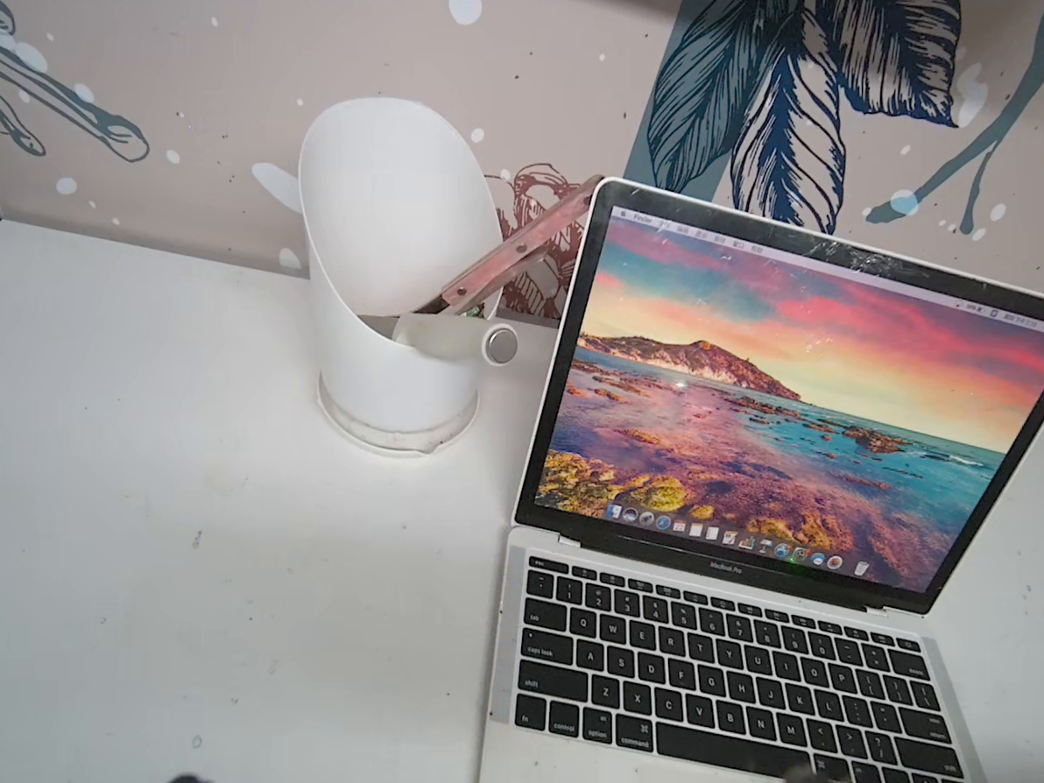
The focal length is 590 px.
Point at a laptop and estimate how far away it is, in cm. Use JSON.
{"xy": [800, 401], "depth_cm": 35.5}
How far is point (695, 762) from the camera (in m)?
0.33
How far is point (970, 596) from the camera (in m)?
0.45
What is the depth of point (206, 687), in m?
0.30
